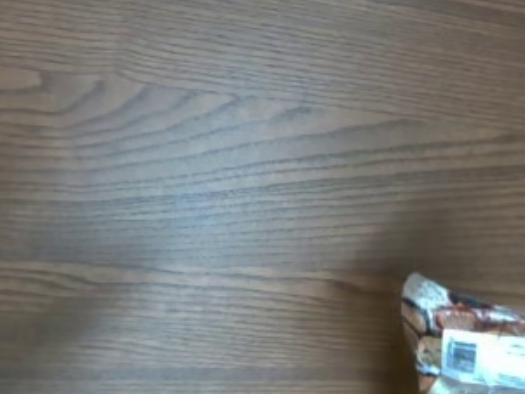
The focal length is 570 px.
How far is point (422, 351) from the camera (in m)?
0.33
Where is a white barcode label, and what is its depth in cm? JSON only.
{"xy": [487, 360], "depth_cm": 31.6}
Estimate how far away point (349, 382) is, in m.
0.44
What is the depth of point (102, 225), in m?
0.38
